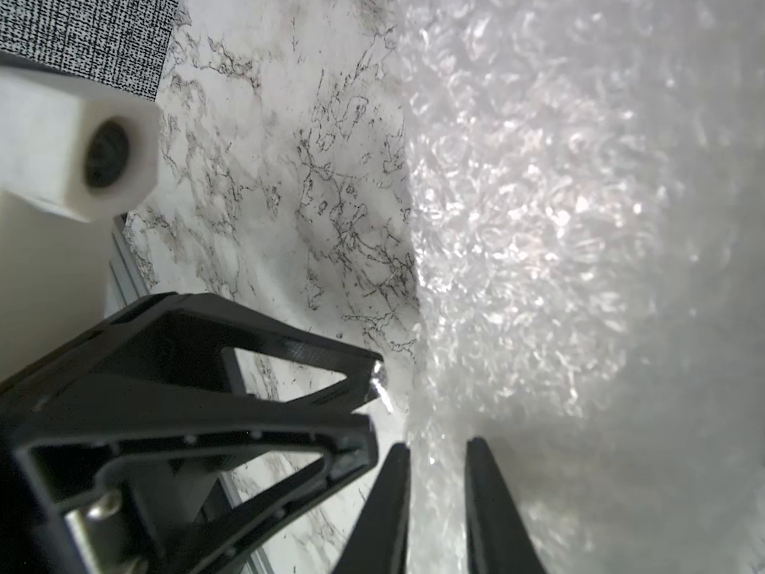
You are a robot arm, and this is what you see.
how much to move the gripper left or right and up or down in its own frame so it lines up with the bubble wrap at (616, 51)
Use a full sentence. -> Aligning the claw with the bubble wrap at (616, 51) in the gripper frame takes 31 mm to the right and 87 mm up.
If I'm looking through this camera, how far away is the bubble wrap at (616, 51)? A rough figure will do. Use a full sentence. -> The camera sees the bubble wrap at (616, 51) at a depth of 68 mm.
